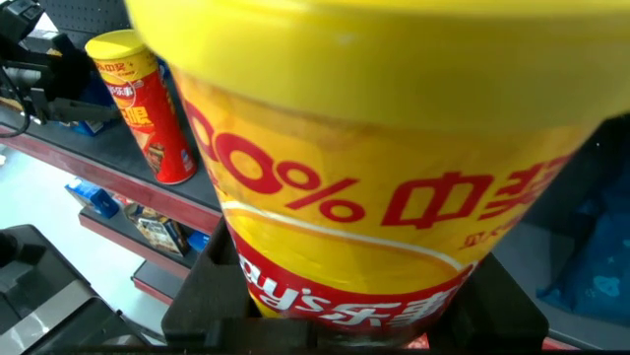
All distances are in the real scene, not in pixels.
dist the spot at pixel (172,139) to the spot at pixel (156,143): 1 in
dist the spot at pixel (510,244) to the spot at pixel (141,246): 37 in
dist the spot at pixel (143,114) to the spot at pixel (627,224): 20 in
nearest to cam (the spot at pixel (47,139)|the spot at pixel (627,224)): The spot at pixel (627,224)
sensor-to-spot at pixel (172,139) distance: 18 in
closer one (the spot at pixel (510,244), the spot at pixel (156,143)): The spot at pixel (510,244)
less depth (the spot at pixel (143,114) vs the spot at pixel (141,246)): The spot at pixel (143,114)
